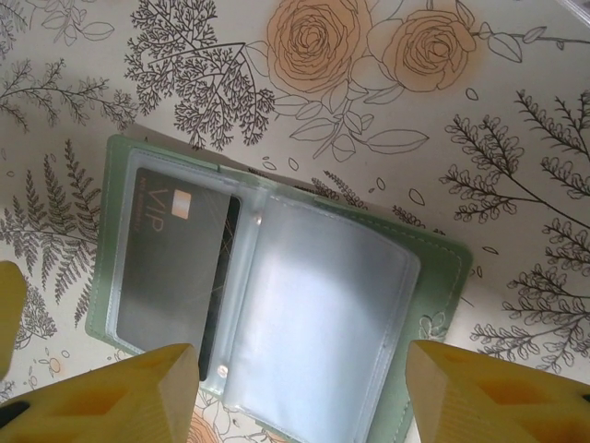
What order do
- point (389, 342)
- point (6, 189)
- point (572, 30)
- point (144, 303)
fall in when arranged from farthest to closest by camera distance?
point (6, 189), point (144, 303), point (389, 342), point (572, 30)

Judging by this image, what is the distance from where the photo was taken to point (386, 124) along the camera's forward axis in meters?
0.13

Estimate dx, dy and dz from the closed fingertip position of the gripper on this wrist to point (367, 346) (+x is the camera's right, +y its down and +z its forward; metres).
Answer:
(0.025, 0.012, 0.044)

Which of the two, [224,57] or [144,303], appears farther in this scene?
[144,303]

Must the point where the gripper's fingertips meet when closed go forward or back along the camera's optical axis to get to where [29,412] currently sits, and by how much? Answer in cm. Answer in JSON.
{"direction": "back", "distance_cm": 3.2}

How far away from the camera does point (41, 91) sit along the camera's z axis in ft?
0.62

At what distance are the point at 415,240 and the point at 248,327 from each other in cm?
7.9

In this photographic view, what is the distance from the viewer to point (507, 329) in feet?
0.39

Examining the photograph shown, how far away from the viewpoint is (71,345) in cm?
20.4

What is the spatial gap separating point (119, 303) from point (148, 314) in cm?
2.1

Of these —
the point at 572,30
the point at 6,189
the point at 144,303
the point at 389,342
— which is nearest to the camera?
the point at 572,30

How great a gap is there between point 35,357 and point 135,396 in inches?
8.18

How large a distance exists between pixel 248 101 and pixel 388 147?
0.06 meters

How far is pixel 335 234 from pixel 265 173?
0.04m

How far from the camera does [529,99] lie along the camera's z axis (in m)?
0.11

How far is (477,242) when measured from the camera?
0.391 ft

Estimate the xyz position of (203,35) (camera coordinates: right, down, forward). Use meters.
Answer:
(-0.039, -0.077, 0.149)

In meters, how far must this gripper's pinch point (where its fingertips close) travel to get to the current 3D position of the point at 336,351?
0.05

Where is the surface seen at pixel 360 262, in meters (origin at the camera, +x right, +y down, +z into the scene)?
(0.024, 0.015, 0.135)

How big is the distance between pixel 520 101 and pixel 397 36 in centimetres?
4.5

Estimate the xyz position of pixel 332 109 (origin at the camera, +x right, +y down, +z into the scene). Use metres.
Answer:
(0.013, -0.041, 0.132)

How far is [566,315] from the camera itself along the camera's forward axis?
4.39 inches

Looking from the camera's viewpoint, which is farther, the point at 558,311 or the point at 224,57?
the point at 224,57

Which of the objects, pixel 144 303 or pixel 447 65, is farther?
pixel 144 303

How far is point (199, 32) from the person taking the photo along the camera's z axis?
150mm

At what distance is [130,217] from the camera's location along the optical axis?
0.17 m

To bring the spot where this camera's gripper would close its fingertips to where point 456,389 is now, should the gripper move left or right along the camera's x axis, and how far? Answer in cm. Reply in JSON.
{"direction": "right", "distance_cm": 2.8}
